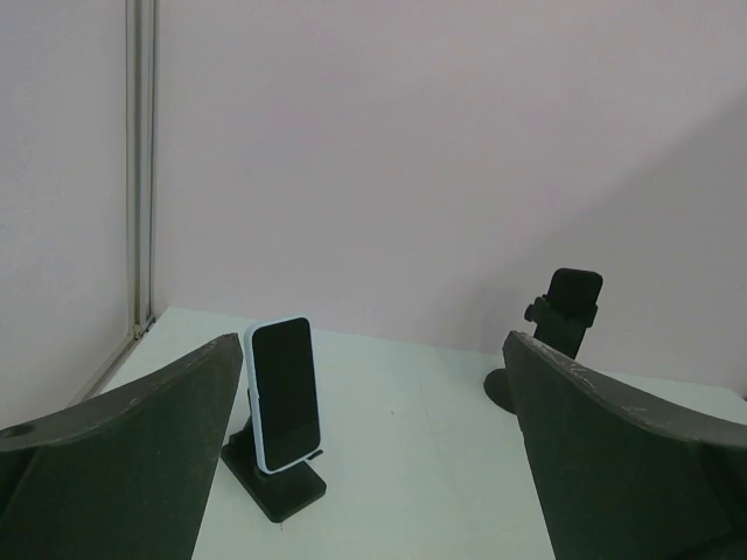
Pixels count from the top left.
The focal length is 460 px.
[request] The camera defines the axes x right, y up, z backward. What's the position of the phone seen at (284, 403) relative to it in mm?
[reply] -93, -118, -452
